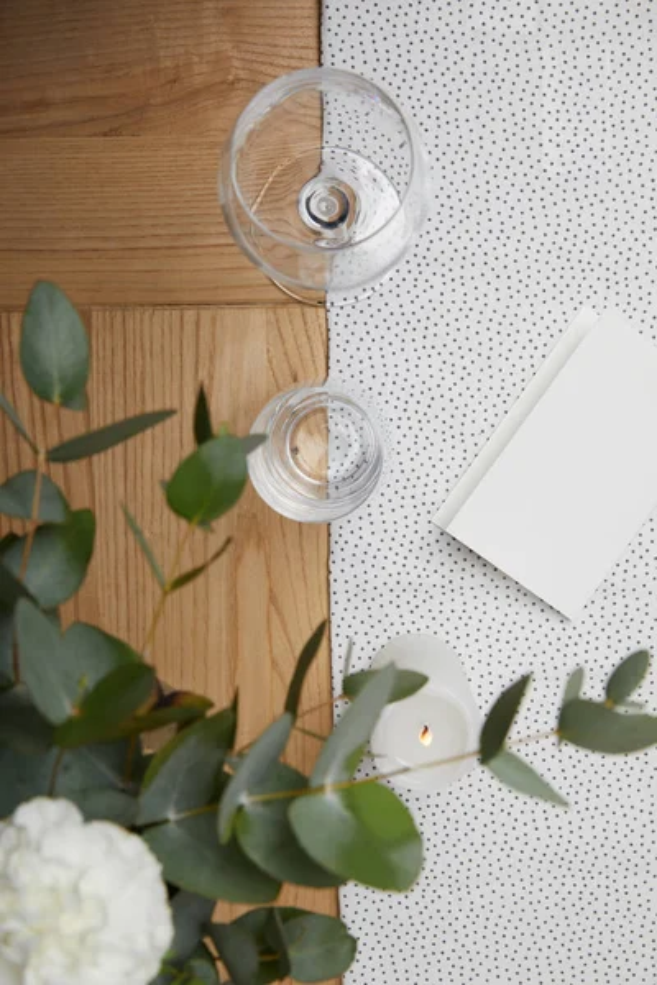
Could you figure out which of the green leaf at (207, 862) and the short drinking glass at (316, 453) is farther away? short drinking glass
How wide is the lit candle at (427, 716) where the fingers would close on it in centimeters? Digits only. 5.3
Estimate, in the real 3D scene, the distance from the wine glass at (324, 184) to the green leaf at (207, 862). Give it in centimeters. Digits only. 40.9
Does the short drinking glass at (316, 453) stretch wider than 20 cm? no
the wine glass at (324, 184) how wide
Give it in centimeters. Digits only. 11.0
